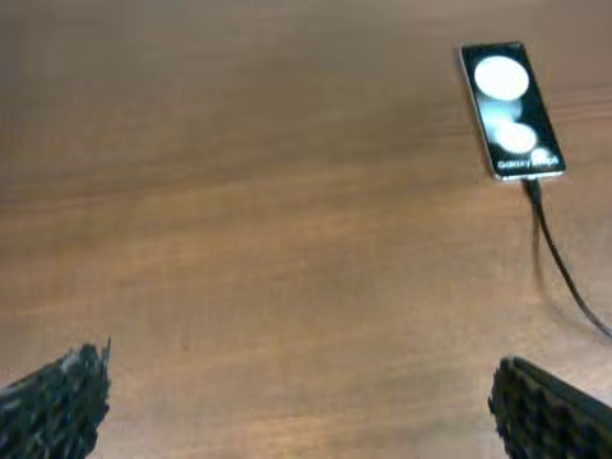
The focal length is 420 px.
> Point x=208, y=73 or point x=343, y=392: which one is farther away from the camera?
Point x=208, y=73
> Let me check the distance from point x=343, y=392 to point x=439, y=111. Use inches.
11.6 inches
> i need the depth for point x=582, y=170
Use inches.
15.9 inches
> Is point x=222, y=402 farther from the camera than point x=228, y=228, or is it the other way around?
Point x=228, y=228
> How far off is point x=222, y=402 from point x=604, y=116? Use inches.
18.4 inches
